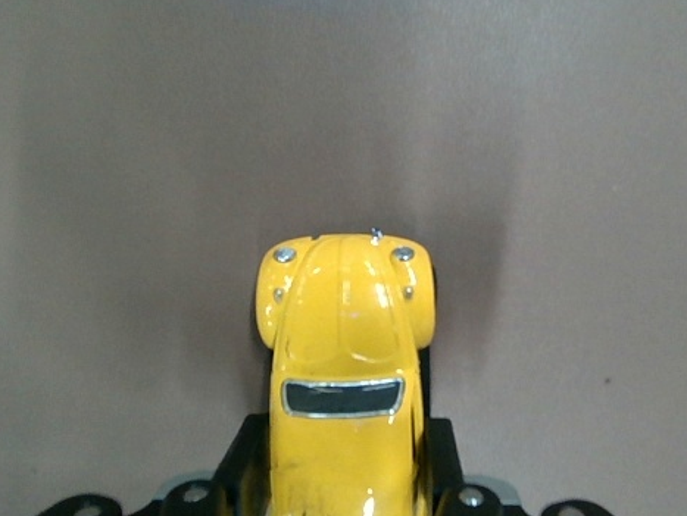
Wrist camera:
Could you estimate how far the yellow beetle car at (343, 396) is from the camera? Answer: 134mm
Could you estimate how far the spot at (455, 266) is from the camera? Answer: 164mm
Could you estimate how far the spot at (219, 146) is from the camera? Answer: 161mm
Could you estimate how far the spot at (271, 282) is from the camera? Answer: 146mm
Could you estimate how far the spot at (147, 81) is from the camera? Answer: 160mm
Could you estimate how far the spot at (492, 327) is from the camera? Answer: 166mm
